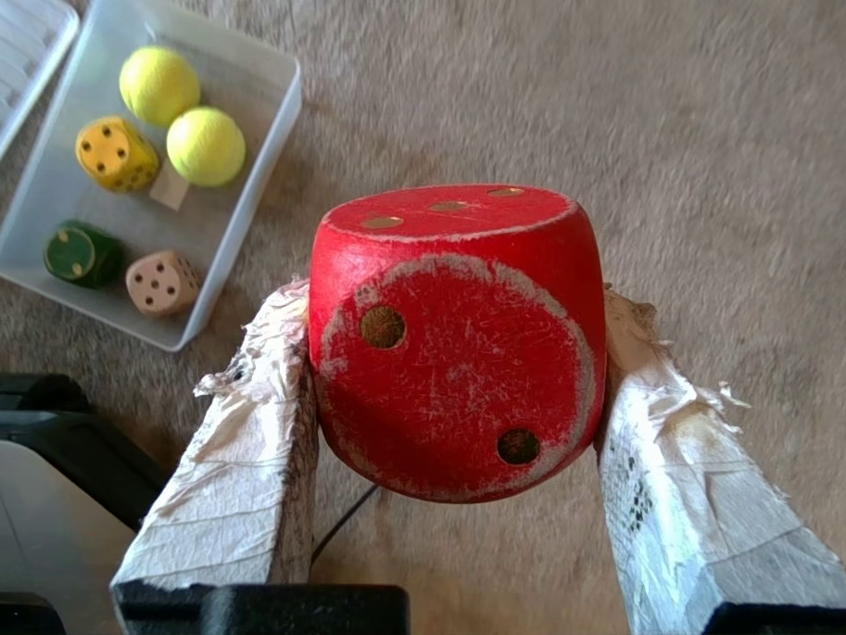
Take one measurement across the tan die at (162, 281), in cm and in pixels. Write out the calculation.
Actual span ≈ 5.7 cm
Edges: (157, 252), (169, 314)
Span in pixels = √((169 - 157)² + (314 - 252)²) = 63 px
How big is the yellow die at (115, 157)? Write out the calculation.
Actual span ≈ 5.8 cm
Edges: (93, 181), (139, 133)
Span in pixels = √((139 - 93)² + (181 - 133)²) = 66 px
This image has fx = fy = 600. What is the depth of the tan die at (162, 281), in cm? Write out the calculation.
Depth = focal length × actual span / span in pixels = 600 × 5.7 / 63 = 54.3 cm
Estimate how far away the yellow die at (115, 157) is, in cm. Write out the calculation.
Depth = focal length × actual span / span in pixels = 600 × 5.8 / 66 = 52.7 cm
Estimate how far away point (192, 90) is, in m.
0.535
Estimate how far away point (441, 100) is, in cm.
57.5
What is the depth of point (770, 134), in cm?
57.6
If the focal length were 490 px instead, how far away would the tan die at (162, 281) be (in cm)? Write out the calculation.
Depth = focal length × actual span / span in pixels = 490 × 5.7 / 63 = 44.3 cm
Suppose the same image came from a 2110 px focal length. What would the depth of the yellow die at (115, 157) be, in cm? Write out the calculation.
Depth = focal length × actual span / span in pixels = 2110 × 5.8 / 66 = 185.4 cm
